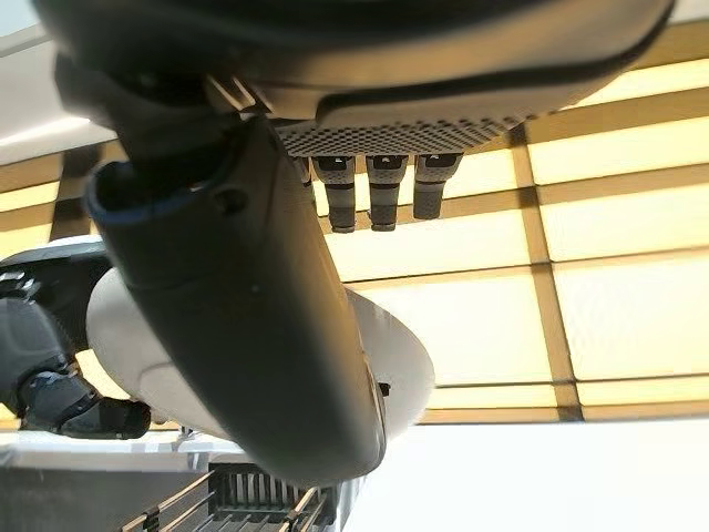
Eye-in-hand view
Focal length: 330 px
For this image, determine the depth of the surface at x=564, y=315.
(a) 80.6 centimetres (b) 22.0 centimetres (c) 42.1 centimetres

(a)

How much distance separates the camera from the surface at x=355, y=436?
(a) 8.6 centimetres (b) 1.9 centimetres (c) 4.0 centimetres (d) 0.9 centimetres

(a)

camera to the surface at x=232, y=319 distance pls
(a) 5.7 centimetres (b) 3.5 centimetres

(a)

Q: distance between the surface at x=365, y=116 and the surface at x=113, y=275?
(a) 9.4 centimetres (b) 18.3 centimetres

(b)

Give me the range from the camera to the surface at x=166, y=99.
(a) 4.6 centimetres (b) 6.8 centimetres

(a)

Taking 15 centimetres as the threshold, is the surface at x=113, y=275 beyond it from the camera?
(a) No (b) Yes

(b)

